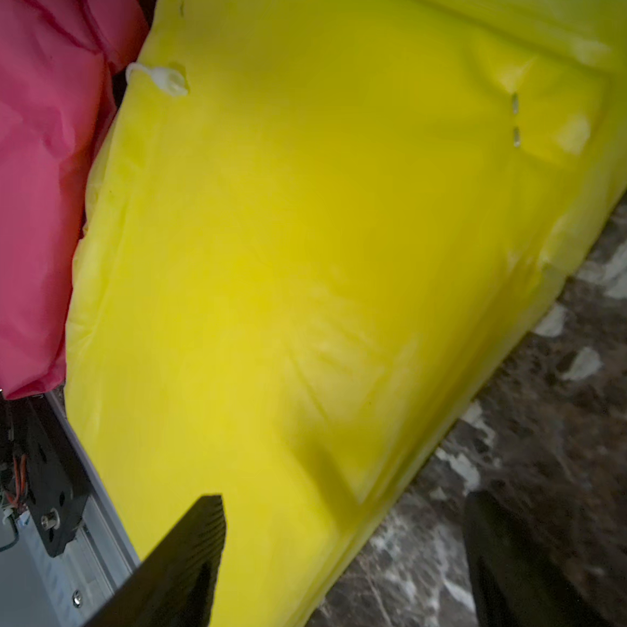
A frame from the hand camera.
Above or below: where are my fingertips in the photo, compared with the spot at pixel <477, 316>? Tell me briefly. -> The fingertips appear below the spot at pixel <477, 316> in the photo.
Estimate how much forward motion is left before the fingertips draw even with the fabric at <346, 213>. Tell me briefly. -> Looks like 4.2 centimeters.
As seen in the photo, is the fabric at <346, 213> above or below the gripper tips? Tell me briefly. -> In the photo, the fabric at <346, 213> is above the gripper tips.
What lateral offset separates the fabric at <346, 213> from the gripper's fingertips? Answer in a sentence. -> That's 0.2 centimeters to the right.
